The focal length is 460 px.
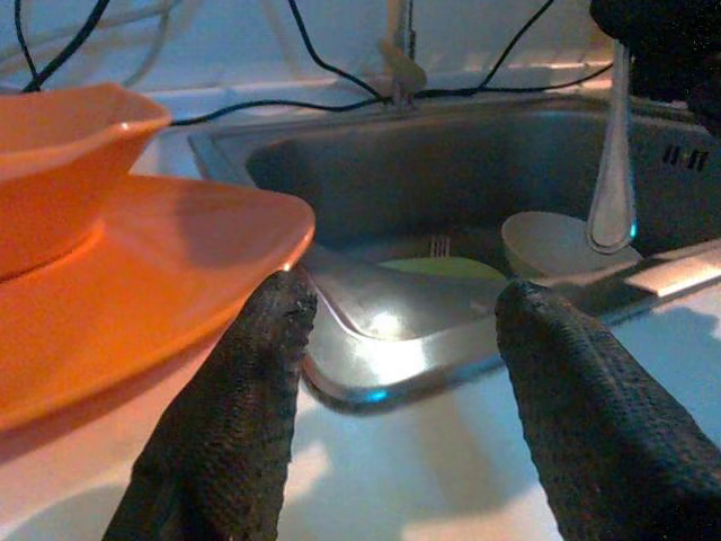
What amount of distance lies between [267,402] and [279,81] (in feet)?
1.784

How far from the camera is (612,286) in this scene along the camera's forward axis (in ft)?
0.638

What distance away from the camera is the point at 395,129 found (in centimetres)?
52.7

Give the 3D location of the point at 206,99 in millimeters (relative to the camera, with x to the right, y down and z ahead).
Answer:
(-181, -193, 512)

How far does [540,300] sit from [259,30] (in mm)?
528

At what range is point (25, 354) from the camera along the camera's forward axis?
15.2 centimetres

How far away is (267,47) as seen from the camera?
524mm

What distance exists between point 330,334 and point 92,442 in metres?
0.078

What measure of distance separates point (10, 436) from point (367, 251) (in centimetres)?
44.1

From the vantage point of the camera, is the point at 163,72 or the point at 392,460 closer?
the point at 392,460

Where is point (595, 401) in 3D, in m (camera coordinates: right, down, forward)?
(0.033, 0.019, 0.065)

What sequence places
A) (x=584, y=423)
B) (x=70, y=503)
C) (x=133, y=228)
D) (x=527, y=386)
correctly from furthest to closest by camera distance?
(x=133, y=228) → (x=70, y=503) → (x=527, y=386) → (x=584, y=423)

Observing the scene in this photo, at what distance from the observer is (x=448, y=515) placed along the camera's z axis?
4.37 inches

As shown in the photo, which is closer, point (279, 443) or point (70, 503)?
point (279, 443)

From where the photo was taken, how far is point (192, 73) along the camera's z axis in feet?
1.648

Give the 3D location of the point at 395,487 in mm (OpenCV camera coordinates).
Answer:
(8, 56, 117)

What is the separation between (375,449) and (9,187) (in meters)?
0.142

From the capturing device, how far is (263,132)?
47.6 centimetres

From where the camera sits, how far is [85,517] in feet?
0.363

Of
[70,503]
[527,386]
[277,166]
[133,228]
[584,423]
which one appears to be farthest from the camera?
[277,166]

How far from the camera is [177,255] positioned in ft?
0.710

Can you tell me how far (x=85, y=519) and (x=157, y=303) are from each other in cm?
8.4

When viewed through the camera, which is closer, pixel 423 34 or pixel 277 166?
pixel 277 166
